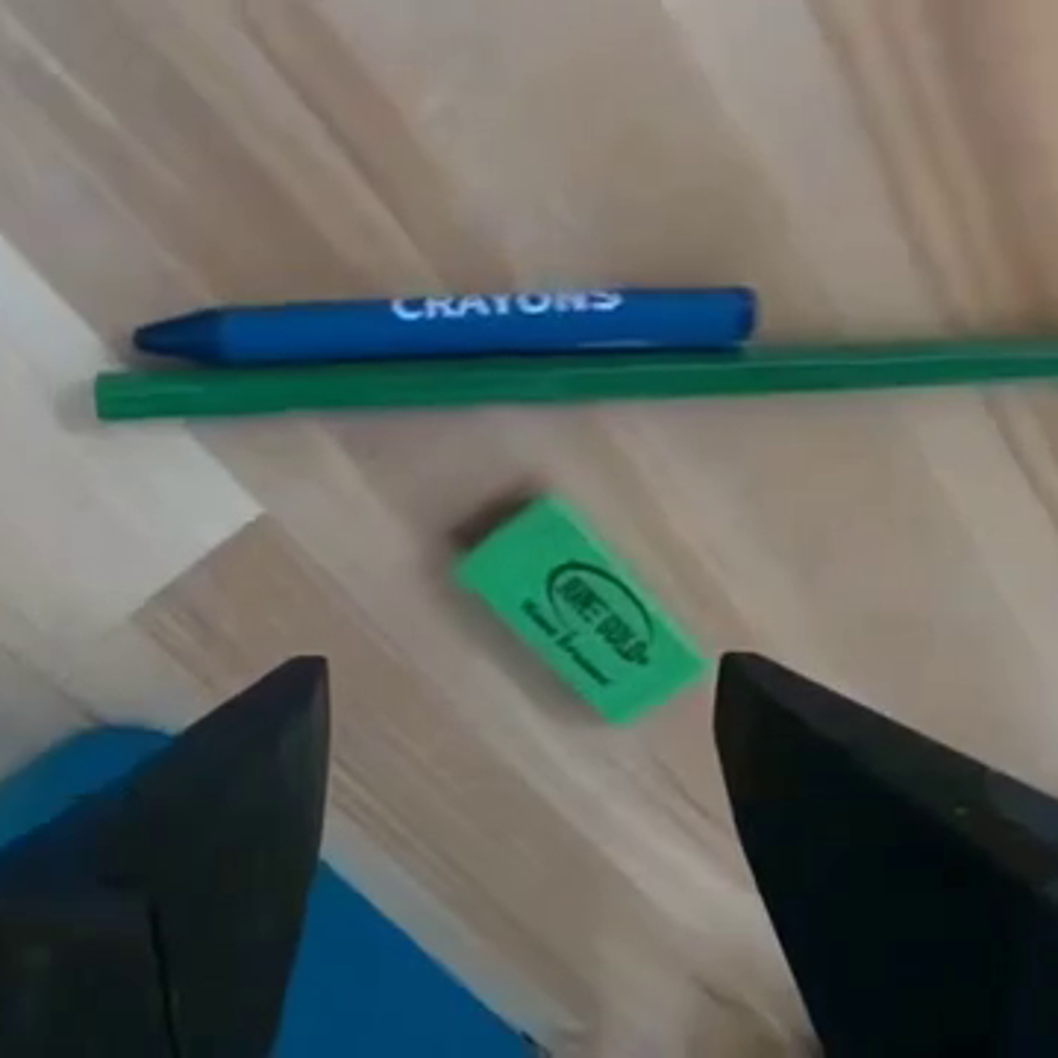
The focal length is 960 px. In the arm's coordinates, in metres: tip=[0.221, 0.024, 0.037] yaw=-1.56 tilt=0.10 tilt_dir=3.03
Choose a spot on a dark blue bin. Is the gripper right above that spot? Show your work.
Dark blue bin: at (362, 965)
Spot straight below the gripper: (512, 518)
Gap right in the picture ≈ -0.028 m
Gap up in the picture ≈ -0.103 m
Picture right, in the arm's axes = (cos(yaw), sin(yaw)) = (cos(-1.56), sin(-1.56)) = (0.011, -1.000)
Picture up, in the arm's axes = (-sin(yaw), cos(yaw)) = (1.000, 0.011)
Move = gap right · picture right + gap up · picture up = -0.028 · (0.011, -1.000) + (-0.103) · (1.000, 0.011) = (-0.103, 0.027) m
New position = tip + move = (0.221, 0.024) + (-0.103, 0.027) = (0.118, 0.051) m
Length of the move = √((-0.103)² + 0.027²) = 0.106 m
Lined up (within 0.02 m)? 0.106 ≥ 0.02, so no
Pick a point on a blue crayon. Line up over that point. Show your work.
Blue crayon: at (448, 318)
Spot straight below the gripper: (512, 518)
Gap right in the picture ≈ -0.011 m
Gap up in the picture ≈ 0.032 m
Picture right, in the arm's axes = (cos(yaw), sin(yaw)) = (cos(-1.56), sin(-1.56)) = (0.011, -1.000)
Picture up, in the arm's axes = (-sin(yaw), cos(yaw)) = (1.000, 0.011)
Move = gap right · picture right + gap up · picture up = -0.011 · (0.011, -1.000) + 0.032 · (1.000, 0.011) = (0.032, 0.011) m
New position = tip + move = (0.221, 0.024) + (0.032, 0.011) = (0.253, 0.035) m
Length of the move = √(0.032² + 0.011²) = 0.034 m
Already lined up (within 0.02 m)? 0.034 ≥ 0.02, so no
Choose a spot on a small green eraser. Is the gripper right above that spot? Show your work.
Small green eraser: at (580, 612)
Spot straight below the gripper: (512, 518)
Gap right in the picture ≈ 0.012 m
Gap up in the picture ≈ -0.017 m
Picture right, in the arm's axes = (cos(yaw), sin(yaw)) = (cos(-1.56), sin(-1.56)) = (0.011, -1.000)
Picture up, in the arm's axes = (-sin(yaw), cos(yaw)) = (1.000, 0.011)
Move = gap right · picture right + gap up · picture up = 0.012 · (0.011, -1.000) + (-0.017) · (1.000, 0.011) = (-0.017, -0.012) m
New position = tip + move = (0.221, 0.024) + (-0.017, -0.012) = (0.204, 0.012) m
Length of the move = √((-0.017)² + (-0.012)²) = 0.021 m
Lined up (within 0.02 m)? 0.021 ≥ 0.02, so no
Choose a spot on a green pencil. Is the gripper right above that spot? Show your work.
Green pencil: at (665, 374)
Spot straight below the gripper: (512, 518)
Gap right in the picture ≈ 0.021 m
Gap up in the picture ≈ 0.024 m
Picture right, in the arm's axes = (cos(yaw), sin(yaw)) = (cos(-1.56), sin(-1.56)) = (0.011, -1.000)
Picture up, in the arm's axes = (-sin(yaw), cos(yaw)) = (1.000, 0.011)
Move = gap right · picture right + gap up · picture up = 0.021 · (0.011, -1.000) + 0.024 · (1.000, 0.011) = (0.024, -0.021) m
New position = tip + move = (0.221, 0.024) + (0.024, -0.021) = (0.245, 0.003) m
Length of the move = √(0.024² + (-0.021)²) = 0.032 m
Lined up (within 0.02 m)? 0.032 ≥ 0.02, so no
